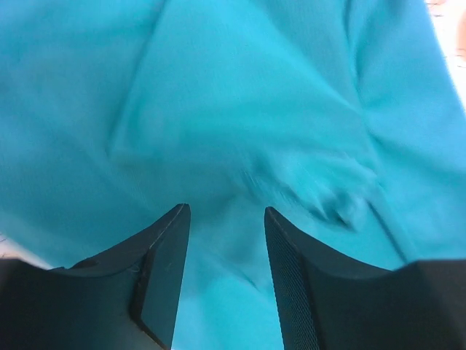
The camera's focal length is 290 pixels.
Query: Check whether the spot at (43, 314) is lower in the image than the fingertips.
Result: yes
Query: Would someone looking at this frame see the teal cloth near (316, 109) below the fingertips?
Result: no
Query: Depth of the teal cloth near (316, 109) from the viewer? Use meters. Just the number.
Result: 0.157
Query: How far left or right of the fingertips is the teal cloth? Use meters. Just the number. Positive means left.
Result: -0.050
